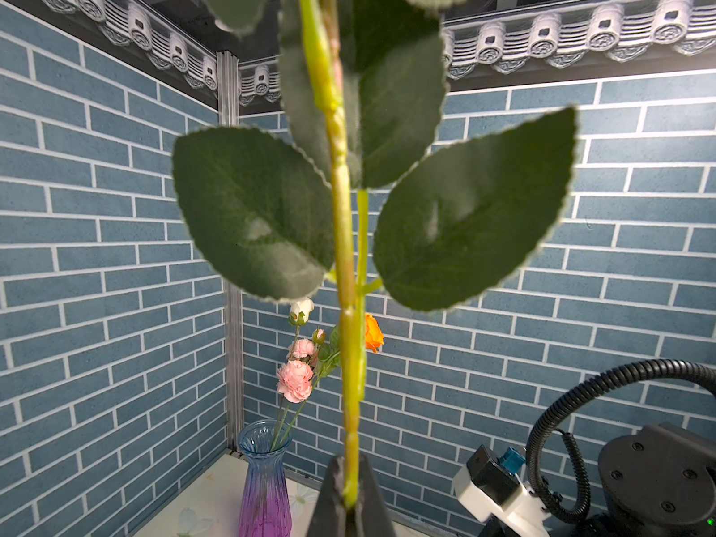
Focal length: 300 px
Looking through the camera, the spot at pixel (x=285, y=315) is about 0.766m away.
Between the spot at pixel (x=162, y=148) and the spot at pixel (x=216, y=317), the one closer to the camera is the spot at pixel (x=162, y=148).
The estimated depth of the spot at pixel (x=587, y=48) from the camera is 0.516m.
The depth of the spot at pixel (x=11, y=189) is 0.401m.
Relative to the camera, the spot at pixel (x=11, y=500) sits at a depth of 0.400m.
